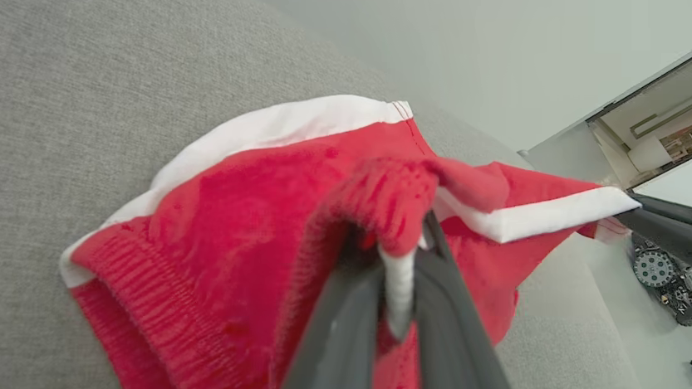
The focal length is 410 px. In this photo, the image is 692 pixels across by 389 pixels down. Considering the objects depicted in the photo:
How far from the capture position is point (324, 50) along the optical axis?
1.213ft

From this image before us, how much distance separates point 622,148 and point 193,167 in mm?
5262

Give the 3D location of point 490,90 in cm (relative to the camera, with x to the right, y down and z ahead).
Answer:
(33.1, -23.7, 89.4)

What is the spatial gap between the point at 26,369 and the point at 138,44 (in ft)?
0.526

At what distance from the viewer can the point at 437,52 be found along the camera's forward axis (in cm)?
77.7

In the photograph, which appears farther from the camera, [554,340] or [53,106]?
[554,340]

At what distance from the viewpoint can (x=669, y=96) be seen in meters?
3.935

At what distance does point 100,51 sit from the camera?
0.664 ft

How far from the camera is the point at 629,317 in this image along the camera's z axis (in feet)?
6.476

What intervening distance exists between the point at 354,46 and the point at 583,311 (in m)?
0.561

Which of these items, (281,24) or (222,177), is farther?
(281,24)

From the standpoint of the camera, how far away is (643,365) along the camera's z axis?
179.4cm

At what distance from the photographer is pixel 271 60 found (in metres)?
0.292

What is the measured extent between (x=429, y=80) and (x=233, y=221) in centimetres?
73.8

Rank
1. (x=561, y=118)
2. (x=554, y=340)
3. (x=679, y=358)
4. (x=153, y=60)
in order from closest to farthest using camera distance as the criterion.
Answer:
1. (x=153, y=60)
2. (x=554, y=340)
3. (x=561, y=118)
4. (x=679, y=358)

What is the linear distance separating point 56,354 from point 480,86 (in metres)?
0.890

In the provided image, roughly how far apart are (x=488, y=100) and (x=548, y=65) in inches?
5.82

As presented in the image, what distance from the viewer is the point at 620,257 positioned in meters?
2.391

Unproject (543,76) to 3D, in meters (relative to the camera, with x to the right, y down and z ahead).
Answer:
(0.451, -0.269, 0.879)

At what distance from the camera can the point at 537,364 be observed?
1.089ft

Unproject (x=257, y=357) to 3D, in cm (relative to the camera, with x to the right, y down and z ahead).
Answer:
(-3.3, 6.1, 15.7)

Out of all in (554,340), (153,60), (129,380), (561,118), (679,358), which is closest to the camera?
(129,380)

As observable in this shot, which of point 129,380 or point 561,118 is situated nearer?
point 129,380
